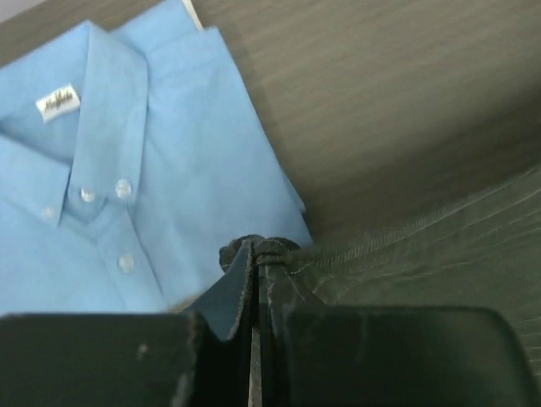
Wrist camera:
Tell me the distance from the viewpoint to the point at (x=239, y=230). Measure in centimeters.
29.8 cm
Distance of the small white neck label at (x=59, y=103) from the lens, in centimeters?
30.0 cm
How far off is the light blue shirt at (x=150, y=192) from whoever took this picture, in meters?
0.297 m
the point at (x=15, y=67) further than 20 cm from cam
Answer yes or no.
Yes
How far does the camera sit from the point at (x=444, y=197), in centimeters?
30.9 cm
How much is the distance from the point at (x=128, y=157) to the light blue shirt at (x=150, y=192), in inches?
1.2 in
